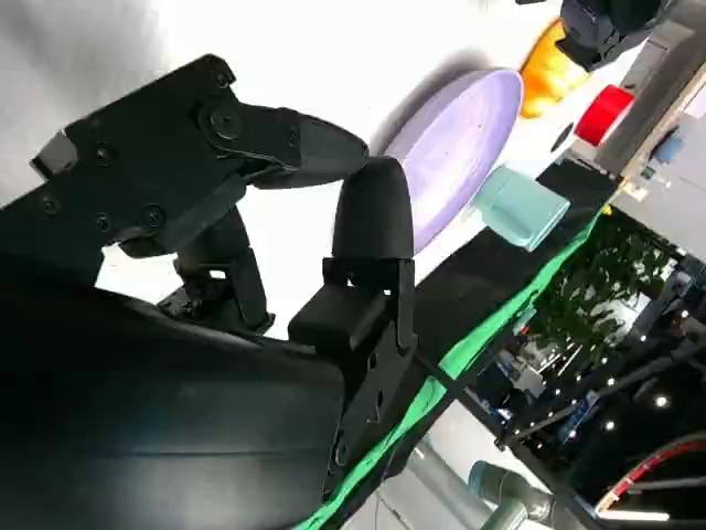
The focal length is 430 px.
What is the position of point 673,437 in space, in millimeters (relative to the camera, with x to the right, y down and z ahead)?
(3423, 1805, 4576)

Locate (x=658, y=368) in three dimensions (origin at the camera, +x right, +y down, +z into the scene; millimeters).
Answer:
(3328, 1082, 4675)

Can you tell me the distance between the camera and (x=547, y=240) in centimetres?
106.5

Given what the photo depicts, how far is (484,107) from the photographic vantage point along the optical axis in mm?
370

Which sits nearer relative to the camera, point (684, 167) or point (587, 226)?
point (587, 226)

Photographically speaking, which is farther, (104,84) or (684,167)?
(684,167)

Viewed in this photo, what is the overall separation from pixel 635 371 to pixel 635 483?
1.207m

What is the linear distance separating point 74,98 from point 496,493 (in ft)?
4.803

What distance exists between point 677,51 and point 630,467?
4559mm

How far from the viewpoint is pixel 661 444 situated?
4.610 meters

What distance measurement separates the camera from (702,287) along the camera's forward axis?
161.26 inches

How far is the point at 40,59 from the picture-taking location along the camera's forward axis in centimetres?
12.5

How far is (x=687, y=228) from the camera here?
93.23 inches

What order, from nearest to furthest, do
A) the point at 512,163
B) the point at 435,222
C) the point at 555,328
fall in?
the point at 435,222
the point at 512,163
the point at 555,328

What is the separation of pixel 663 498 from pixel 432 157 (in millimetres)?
5715

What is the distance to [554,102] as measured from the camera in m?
0.402

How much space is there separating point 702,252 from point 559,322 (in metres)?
2.019

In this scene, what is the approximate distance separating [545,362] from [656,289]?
4.465 feet

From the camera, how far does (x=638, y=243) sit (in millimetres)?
3727

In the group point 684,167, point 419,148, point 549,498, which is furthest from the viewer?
point 684,167

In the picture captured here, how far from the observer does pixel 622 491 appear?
15.456ft

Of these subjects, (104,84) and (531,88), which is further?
(531,88)

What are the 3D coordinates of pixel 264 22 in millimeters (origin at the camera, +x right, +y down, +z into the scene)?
(-35, -97, 169)
